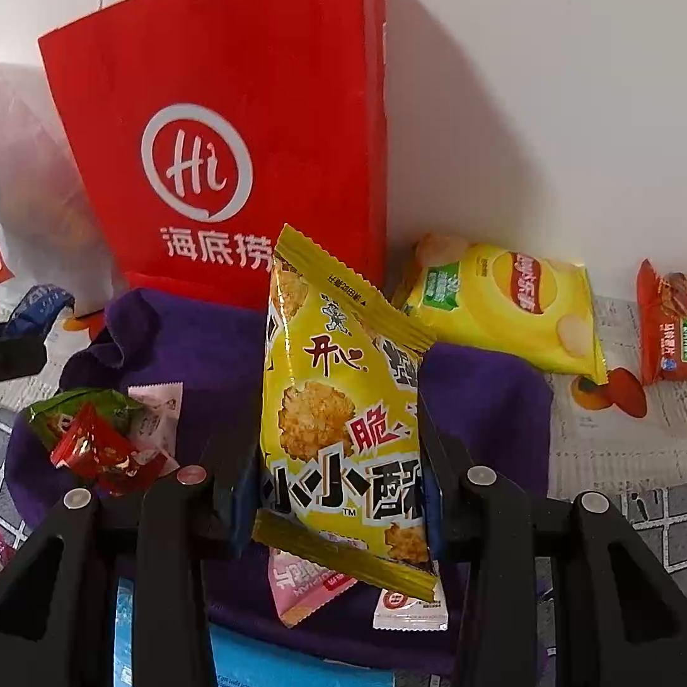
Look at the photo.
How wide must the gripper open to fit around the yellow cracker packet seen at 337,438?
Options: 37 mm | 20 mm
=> 37 mm
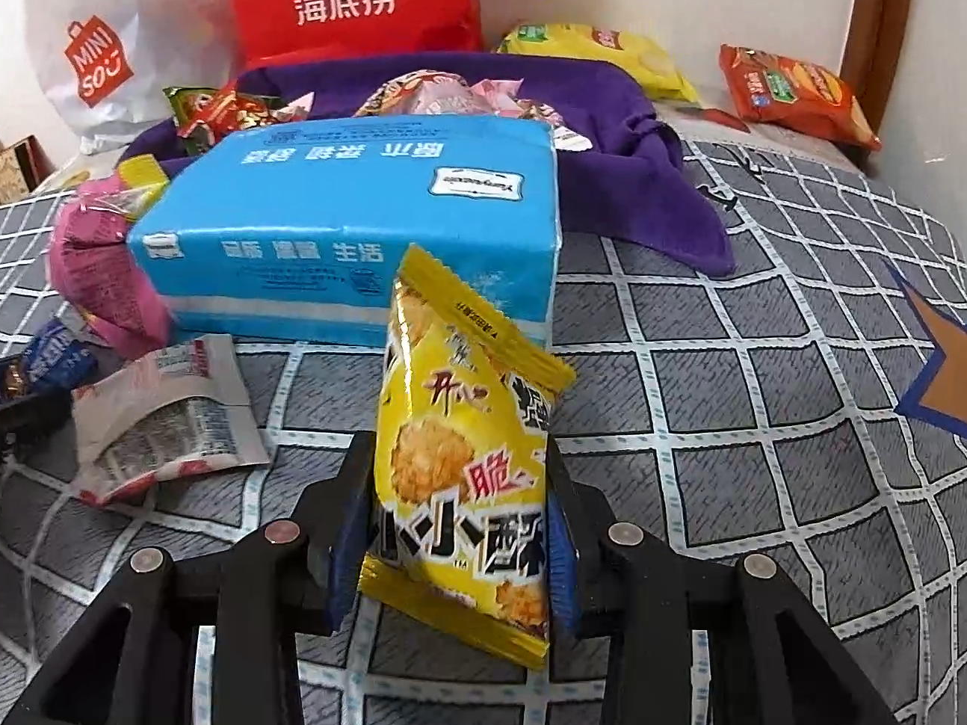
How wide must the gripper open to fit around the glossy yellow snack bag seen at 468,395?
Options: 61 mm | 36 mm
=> 36 mm
